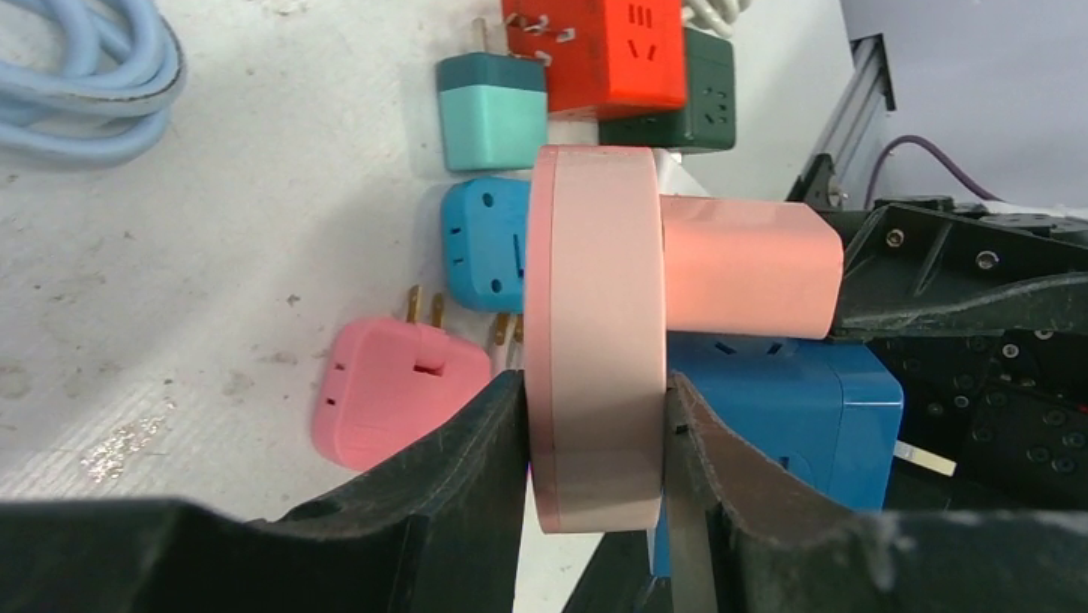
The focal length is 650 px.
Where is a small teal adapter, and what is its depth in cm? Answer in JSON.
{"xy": [494, 110], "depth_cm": 26.0}
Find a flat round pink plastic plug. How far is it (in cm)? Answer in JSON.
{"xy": [593, 272], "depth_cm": 13.8}
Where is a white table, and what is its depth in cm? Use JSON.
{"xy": [210, 242], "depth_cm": 20.4}
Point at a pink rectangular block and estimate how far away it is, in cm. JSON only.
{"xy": [743, 265], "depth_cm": 15.0}
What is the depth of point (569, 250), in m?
0.139
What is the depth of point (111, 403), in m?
0.186
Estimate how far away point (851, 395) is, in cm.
15.9
